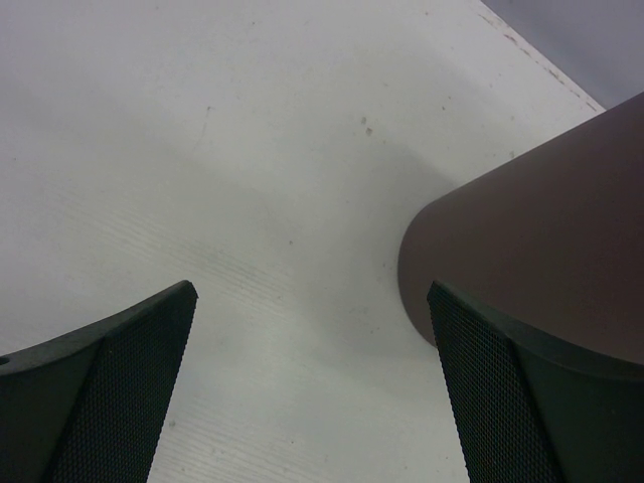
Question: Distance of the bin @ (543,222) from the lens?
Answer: 8.1 in

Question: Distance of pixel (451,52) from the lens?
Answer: 16.4 in

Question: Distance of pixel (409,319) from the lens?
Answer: 13.4 in

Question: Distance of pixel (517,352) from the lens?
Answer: 3.0 in

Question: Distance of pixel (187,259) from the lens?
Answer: 11.0 in

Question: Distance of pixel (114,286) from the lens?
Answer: 10.1 in

